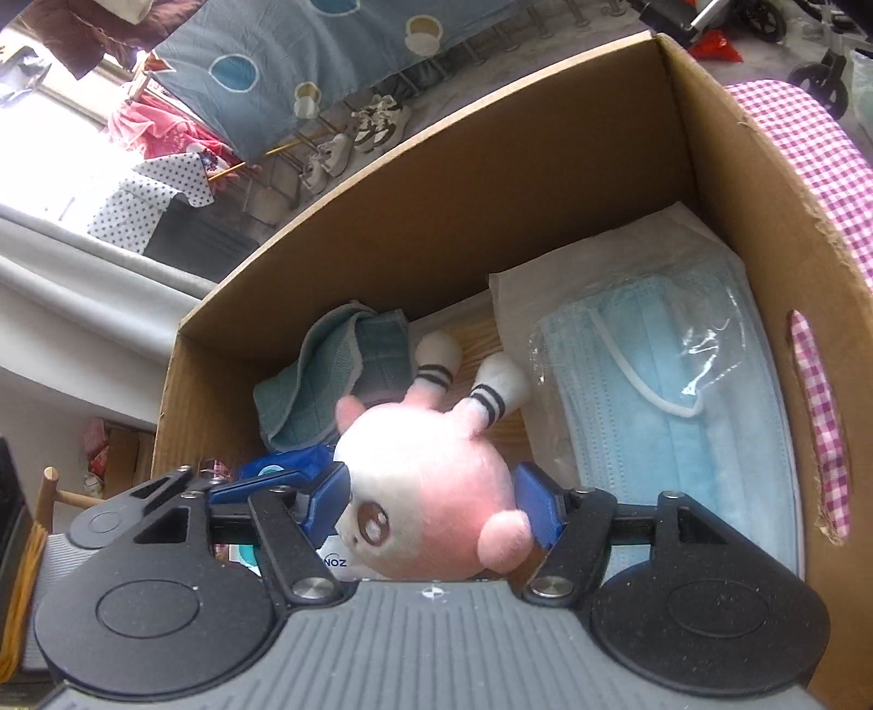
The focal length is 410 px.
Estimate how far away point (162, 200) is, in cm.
99.6
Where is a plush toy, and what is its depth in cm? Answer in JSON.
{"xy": [431, 509], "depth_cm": 13.3}
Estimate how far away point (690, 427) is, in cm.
13.1
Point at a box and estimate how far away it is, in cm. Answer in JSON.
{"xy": [620, 131], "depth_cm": 13.0}
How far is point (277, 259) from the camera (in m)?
0.206
